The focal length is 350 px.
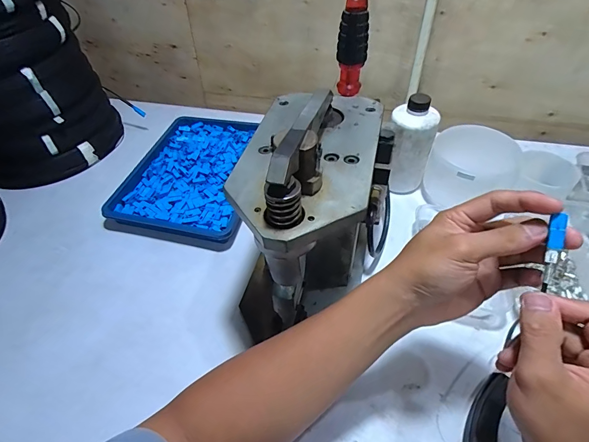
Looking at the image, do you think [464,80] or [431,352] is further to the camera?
[464,80]

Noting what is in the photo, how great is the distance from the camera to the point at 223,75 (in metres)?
0.920

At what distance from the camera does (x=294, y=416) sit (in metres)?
0.311

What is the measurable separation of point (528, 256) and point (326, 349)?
0.609ft

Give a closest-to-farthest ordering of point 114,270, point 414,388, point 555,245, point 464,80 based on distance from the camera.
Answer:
point 555,245 → point 414,388 → point 114,270 → point 464,80

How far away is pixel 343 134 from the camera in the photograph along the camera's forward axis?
392 mm

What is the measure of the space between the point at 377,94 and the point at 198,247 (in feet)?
1.789

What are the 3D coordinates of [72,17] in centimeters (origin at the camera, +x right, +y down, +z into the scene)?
(-42.1, -38.5, 63.1)

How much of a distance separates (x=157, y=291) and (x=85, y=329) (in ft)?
0.347

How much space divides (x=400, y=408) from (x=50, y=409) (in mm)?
398

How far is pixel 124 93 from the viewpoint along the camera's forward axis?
3.284ft

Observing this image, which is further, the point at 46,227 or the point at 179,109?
the point at 179,109

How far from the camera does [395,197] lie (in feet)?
2.095

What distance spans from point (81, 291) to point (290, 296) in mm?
353

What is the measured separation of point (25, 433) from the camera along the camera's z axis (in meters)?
0.364

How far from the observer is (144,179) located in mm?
642

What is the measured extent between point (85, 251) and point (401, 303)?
510 mm

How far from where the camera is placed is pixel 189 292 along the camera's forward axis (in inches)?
19.67

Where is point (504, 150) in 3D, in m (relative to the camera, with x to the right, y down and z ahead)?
(0.319, -0.108, 0.573)

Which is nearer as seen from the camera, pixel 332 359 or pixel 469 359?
pixel 332 359

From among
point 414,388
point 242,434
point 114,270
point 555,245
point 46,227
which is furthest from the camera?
point 46,227

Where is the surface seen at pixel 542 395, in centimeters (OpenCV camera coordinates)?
(16.2, 11.5, 24.8)

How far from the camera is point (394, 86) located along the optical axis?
813 mm
